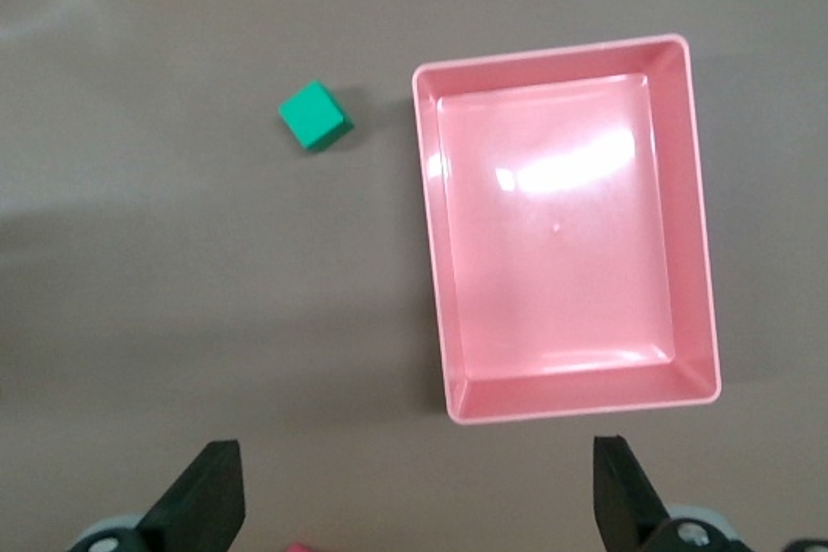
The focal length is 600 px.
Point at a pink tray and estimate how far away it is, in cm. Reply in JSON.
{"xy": [563, 173], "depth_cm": 61.7}
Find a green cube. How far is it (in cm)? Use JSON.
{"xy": [315, 118], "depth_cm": 58.2}
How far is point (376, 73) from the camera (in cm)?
62.6
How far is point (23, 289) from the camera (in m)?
0.665
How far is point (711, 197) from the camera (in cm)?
60.7
